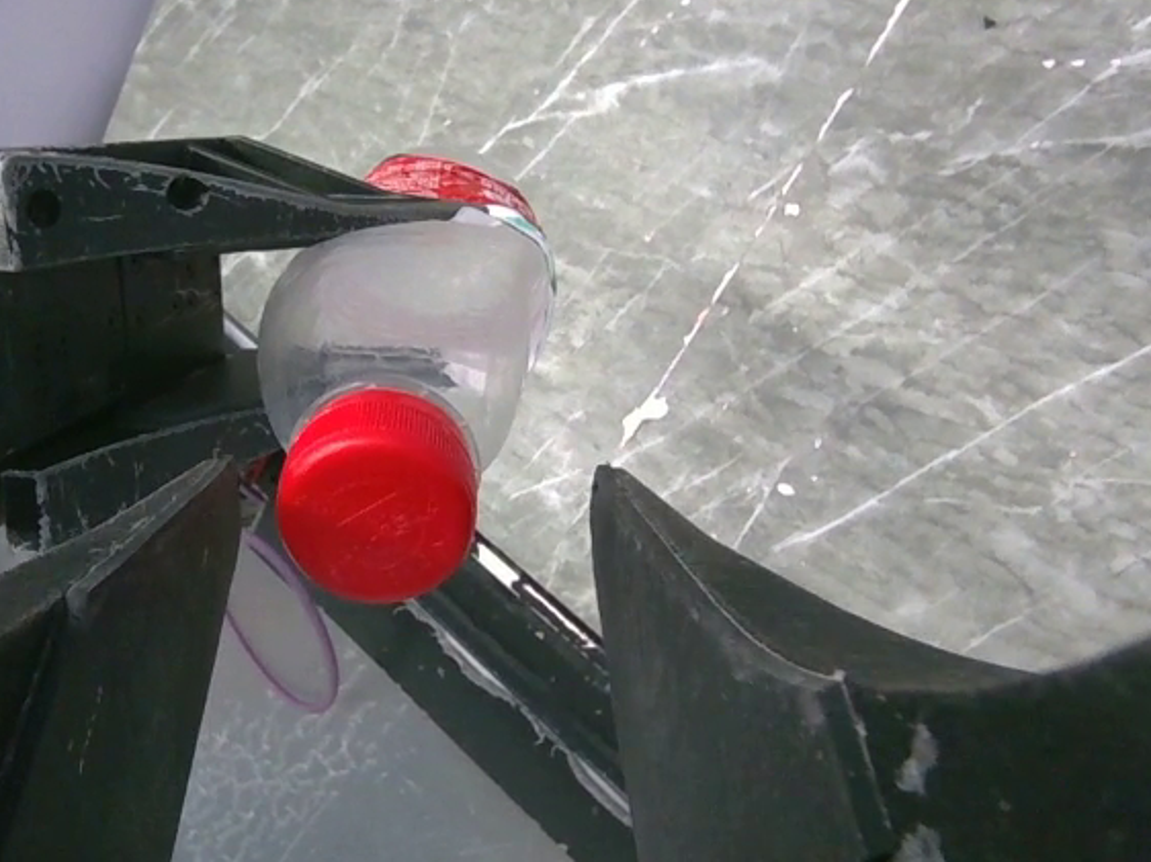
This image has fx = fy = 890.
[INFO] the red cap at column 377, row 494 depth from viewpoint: 14 cm
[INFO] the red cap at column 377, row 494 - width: 3 cm
